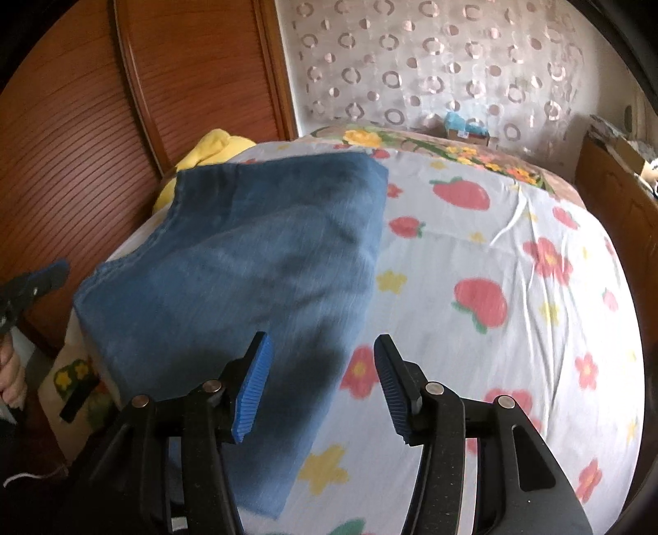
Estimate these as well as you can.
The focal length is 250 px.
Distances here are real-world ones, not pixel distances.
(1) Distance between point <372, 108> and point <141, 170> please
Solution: About 1.740 m, straight-line.
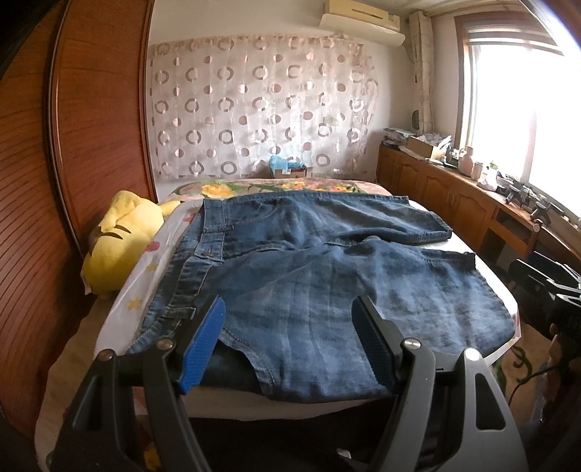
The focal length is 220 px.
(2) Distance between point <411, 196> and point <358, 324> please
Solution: About 2.006 m, straight-line.
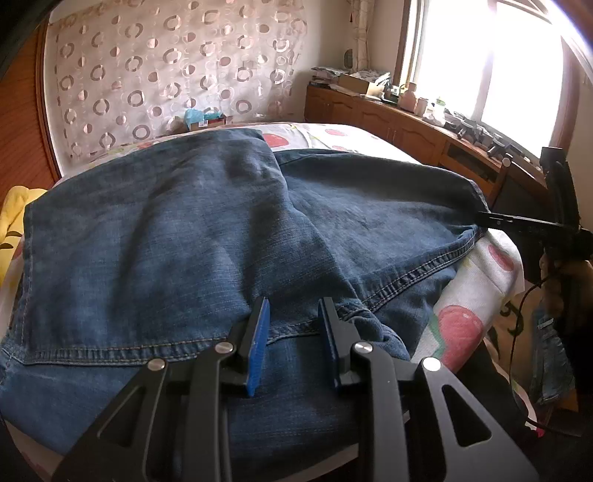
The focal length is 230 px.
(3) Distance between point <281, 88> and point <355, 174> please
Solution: About 2.033 m, straight-line.
